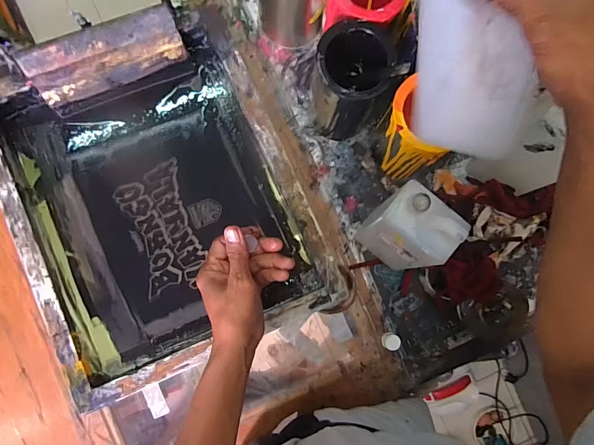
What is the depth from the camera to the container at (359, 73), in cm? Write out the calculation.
Opposite edges: (346, 20), (346, 139)
Actual span parallel to the image plane ~ 18.4 cm
Apparent span = 139 - 20 = 119 px
Focal length ~ 360 px
Distance = focal length * actual span / apparent span = 360 * 18.4 / 119 = 55.7 cm
